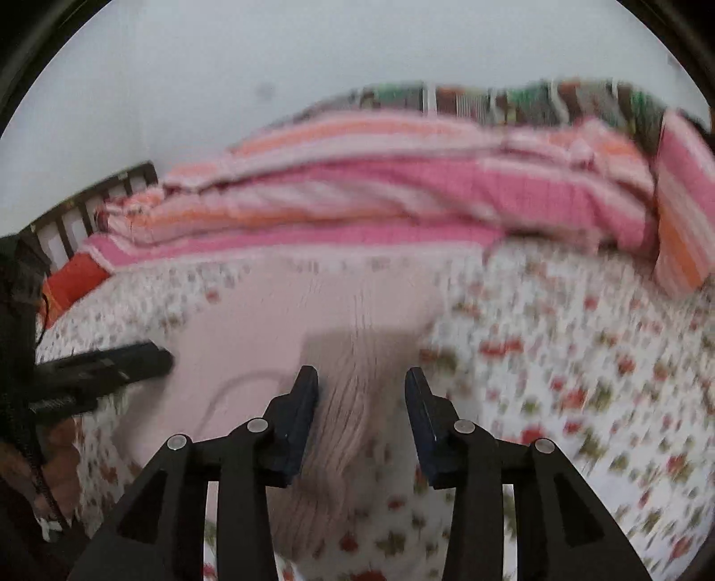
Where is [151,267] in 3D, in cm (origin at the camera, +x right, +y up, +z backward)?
(-52.2, 9.2, -53.0)

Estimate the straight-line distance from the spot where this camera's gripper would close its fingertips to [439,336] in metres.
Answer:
0.122

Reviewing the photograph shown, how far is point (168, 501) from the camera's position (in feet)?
0.140

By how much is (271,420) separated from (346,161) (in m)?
0.411

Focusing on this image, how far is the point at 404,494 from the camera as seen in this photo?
0.118 meters

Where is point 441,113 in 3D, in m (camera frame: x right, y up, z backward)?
(0.148, 0.359, -0.413)

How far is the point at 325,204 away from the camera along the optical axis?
0.440 m

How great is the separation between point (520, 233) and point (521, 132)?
0.622 ft

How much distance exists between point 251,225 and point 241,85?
1.905 feet

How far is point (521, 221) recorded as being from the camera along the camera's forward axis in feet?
1.147

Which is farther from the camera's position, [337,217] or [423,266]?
[337,217]

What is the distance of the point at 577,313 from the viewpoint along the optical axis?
0.225 m

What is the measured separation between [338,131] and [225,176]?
241mm

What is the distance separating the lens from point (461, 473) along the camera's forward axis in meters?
0.064

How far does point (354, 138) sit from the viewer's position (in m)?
0.385

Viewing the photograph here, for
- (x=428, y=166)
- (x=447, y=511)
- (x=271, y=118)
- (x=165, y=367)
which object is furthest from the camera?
(x=271, y=118)

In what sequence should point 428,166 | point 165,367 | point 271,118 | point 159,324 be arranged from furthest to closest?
point 271,118, point 428,166, point 159,324, point 165,367

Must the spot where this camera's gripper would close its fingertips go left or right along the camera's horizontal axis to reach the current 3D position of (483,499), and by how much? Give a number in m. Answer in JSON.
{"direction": "right", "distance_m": 0.029}

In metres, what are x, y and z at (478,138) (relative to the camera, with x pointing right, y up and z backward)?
(0.179, 0.256, -0.344)

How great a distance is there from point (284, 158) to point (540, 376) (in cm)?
47.4

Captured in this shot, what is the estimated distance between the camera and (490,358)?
0.199 meters

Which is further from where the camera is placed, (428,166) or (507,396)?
(428,166)

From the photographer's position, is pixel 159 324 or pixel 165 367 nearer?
pixel 165 367

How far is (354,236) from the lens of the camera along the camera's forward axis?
42.7 centimetres

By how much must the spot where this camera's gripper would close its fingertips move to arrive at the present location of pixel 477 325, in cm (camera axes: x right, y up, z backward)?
(10.4, 1.7, -11.0)

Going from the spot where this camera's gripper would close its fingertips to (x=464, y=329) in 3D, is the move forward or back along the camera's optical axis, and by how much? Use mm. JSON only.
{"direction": "forward", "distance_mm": 107}

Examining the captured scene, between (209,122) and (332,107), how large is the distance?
598mm
